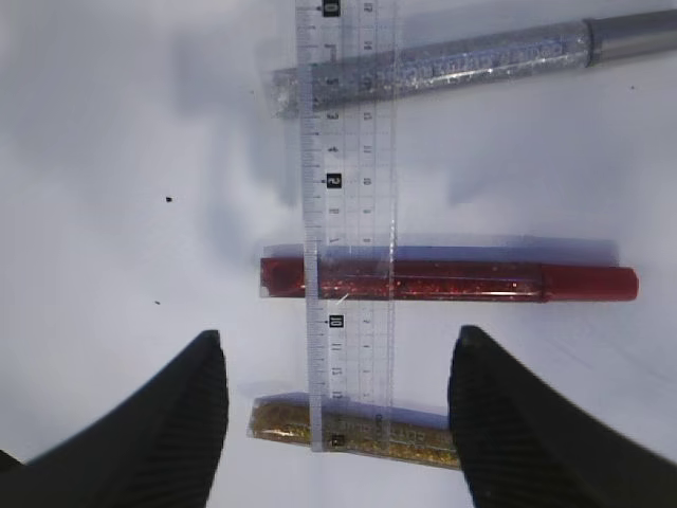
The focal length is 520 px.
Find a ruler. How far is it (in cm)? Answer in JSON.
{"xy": [346, 140], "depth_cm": 16.6}
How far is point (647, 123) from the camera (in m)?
0.170
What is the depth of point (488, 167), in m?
0.177
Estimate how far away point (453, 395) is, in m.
0.117
